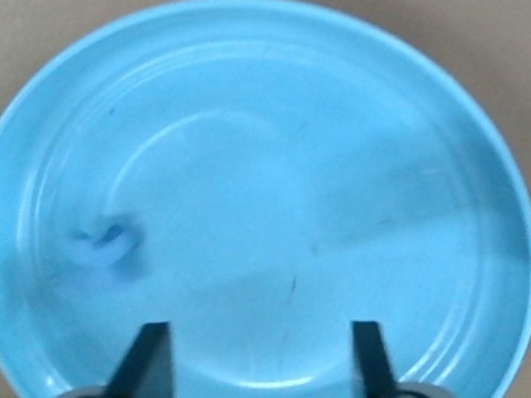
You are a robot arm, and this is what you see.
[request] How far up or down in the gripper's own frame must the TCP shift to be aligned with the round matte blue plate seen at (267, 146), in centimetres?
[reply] up 4.8
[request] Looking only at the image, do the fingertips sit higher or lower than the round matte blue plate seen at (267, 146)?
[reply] lower
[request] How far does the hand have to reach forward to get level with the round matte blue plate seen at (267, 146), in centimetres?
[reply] 5.7
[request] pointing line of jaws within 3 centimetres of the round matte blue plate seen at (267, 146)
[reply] nope
